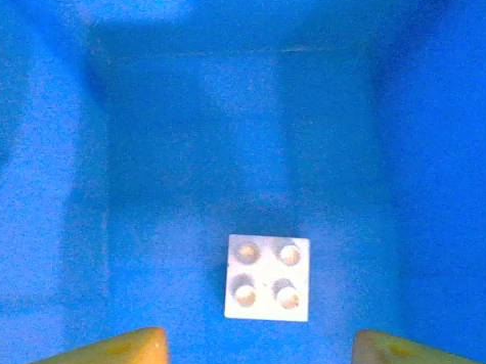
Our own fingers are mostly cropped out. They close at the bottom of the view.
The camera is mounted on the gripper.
The planar move that aligns the end effector with the blue bin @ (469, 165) is 66 millimeters right and 27 millimeters up.
In the gripper's forward direction, the gap from the tips to the white brick measures 54 millimeters.
The axial distance from the jaws to the blue bin is 52 millimeters.
